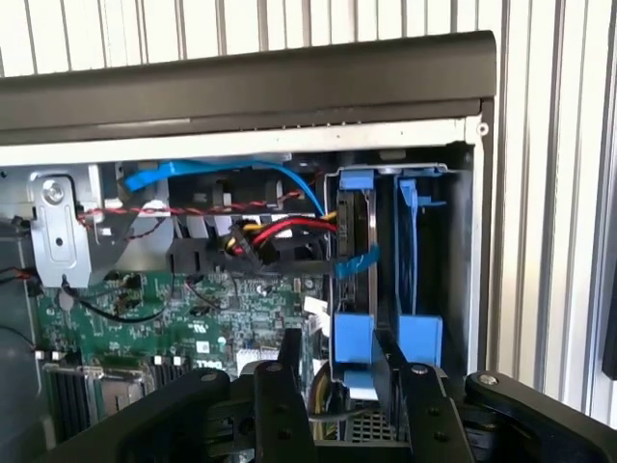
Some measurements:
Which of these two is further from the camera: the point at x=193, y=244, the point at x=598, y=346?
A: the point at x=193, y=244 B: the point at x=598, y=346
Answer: B: the point at x=598, y=346
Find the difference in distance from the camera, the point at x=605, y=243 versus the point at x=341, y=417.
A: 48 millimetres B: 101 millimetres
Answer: A: 48 millimetres
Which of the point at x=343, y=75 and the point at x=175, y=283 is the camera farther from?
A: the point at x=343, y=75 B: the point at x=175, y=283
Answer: B: the point at x=175, y=283
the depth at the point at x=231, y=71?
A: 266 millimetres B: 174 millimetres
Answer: B: 174 millimetres
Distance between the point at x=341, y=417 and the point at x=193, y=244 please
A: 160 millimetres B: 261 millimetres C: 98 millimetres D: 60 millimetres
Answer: A: 160 millimetres
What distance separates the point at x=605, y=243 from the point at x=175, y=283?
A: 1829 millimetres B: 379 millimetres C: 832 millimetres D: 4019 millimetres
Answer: B: 379 millimetres
